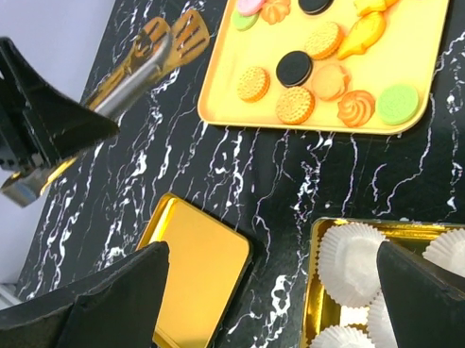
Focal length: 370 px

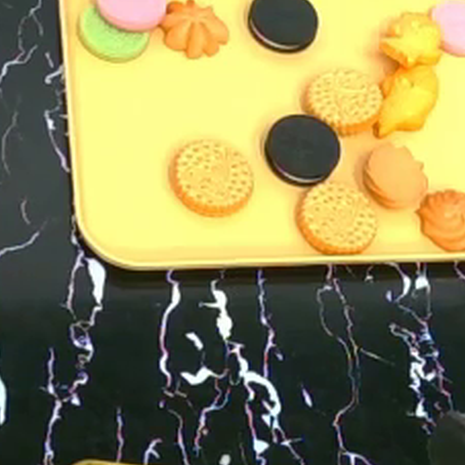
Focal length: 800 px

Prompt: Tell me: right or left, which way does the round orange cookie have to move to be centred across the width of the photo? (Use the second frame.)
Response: Left.

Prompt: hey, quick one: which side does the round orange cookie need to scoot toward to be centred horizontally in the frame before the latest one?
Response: Left.

